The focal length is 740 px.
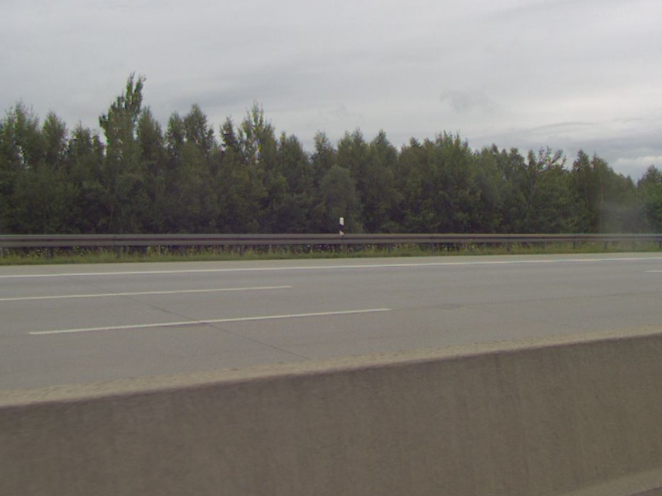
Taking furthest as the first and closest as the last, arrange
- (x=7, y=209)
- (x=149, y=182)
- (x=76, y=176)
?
1. (x=149, y=182)
2. (x=76, y=176)
3. (x=7, y=209)

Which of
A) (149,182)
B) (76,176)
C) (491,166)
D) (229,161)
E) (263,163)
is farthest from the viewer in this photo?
(491,166)

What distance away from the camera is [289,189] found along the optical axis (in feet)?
213

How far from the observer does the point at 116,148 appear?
54.0 meters

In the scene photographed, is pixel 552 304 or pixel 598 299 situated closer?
pixel 552 304

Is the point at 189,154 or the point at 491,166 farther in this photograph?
the point at 491,166

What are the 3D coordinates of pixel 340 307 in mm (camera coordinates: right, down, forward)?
(137, 916, 11967)

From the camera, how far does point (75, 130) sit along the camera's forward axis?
60.2m

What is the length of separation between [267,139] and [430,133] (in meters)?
17.0

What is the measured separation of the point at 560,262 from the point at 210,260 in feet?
34.3

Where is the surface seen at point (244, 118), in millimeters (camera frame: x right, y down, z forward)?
(-8047, -11579, 68330)

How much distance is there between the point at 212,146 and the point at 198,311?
207ft

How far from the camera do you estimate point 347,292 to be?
14.0 meters

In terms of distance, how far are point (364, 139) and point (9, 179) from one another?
37600 millimetres

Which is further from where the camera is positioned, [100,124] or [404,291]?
[100,124]

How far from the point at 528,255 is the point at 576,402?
886 inches

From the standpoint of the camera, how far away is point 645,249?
3080cm

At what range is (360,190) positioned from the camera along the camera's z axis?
68360mm

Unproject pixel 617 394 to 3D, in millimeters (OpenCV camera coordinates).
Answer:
(1318, 651, 3624)

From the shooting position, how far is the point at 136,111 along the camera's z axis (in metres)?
63.3

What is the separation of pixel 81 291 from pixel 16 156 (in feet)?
145

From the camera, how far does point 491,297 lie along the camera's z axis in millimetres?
14052

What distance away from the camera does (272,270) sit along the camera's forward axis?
17779 mm
